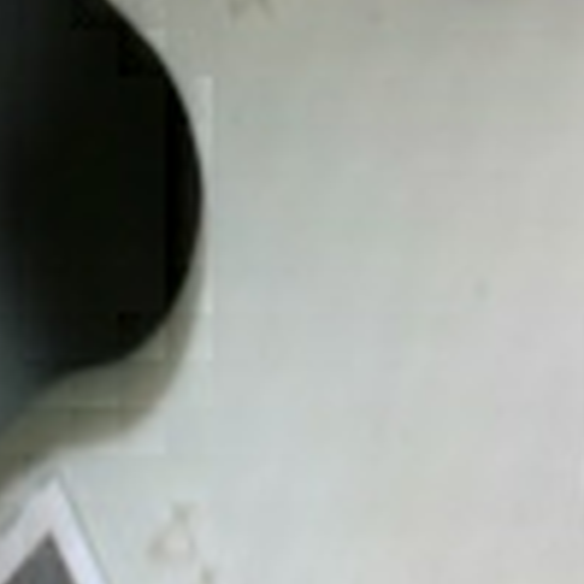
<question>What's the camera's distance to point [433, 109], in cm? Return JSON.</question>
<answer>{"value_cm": 8.8}</answer>
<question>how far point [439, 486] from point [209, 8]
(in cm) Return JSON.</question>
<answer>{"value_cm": 3.6}</answer>
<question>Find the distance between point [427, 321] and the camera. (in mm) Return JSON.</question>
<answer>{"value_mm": 92}</answer>
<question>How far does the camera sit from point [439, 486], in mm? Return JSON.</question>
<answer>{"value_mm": 95}</answer>
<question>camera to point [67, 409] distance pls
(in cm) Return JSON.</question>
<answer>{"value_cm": 9.4}</answer>
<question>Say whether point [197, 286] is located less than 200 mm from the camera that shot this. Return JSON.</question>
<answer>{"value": true}</answer>
